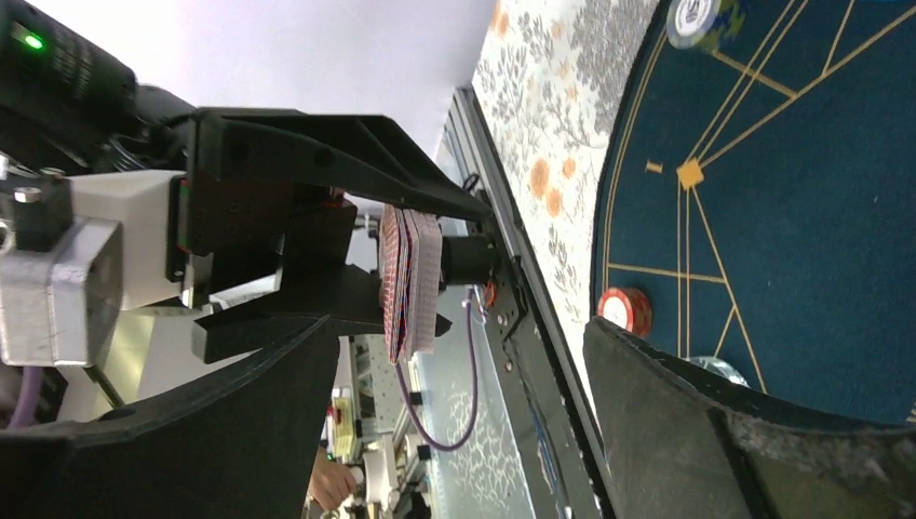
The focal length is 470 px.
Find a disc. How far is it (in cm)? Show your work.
Location: (704, 24)
Endpoints: (667, 25), (741, 25)
Apparent size = 741 - 667 = 74 px
True size ≈ 4.0 cm
Depth = focal length * true size / apparent size = 470 * 4.0 / 74 = 25.4 cm
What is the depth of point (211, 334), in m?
0.20
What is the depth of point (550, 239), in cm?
46.5
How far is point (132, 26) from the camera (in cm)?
56.6
